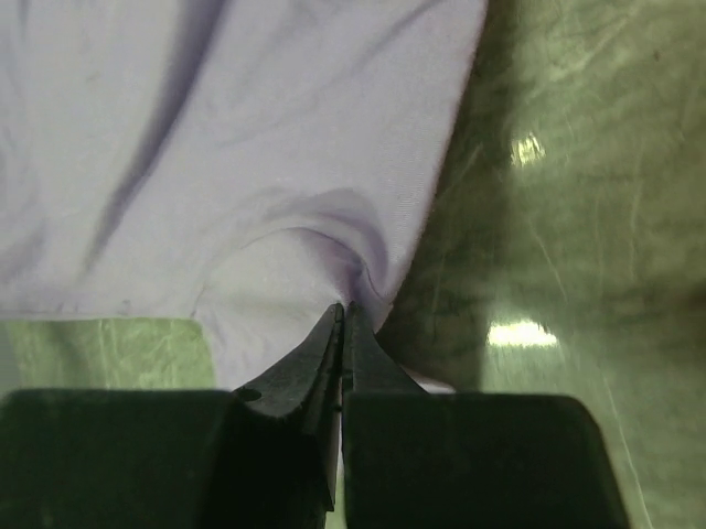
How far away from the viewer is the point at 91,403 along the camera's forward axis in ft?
0.110

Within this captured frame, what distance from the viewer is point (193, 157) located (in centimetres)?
29.3

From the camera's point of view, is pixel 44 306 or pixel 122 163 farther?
pixel 44 306

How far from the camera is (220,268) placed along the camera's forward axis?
11.33 inches

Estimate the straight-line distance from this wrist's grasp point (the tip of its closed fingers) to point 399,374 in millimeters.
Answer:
63

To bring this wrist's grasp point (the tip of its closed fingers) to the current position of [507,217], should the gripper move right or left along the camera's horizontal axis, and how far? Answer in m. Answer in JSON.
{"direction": "right", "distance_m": 0.064}

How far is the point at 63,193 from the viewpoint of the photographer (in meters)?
0.417

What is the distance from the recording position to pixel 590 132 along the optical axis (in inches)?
5.94

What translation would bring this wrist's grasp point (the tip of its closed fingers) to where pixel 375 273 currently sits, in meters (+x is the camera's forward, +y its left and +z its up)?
(0.056, -0.012, 0.013)

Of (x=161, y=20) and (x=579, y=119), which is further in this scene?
(x=161, y=20)

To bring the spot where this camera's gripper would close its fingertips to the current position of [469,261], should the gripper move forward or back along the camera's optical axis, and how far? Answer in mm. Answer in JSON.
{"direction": "forward", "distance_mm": 37}

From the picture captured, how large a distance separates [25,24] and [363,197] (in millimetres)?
416

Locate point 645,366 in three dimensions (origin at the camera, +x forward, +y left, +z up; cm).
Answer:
(15.3, -10.1, -3.7)

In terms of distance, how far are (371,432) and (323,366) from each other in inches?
2.46

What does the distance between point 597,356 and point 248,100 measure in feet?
0.722

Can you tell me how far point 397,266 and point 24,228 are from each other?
1.586 feet

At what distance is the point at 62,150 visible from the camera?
15.99 inches

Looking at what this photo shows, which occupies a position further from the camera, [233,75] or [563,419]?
[233,75]

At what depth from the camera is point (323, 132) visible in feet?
0.735

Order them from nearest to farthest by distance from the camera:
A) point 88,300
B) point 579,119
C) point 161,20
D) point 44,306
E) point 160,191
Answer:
point 579,119 < point 161,20 < point 160,191 < point 88,300 < point 44,306

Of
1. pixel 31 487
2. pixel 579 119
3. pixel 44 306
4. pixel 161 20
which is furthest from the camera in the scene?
pixel 44 306

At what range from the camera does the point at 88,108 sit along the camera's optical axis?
364 millimetres

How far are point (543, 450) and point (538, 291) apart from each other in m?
0.151

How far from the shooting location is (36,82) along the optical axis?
41.3 centimetres

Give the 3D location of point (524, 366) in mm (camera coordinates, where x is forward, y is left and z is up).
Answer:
(179, -68, -43)

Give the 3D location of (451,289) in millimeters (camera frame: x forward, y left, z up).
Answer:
(194, -40, -12)

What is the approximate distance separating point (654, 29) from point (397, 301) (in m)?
0.142
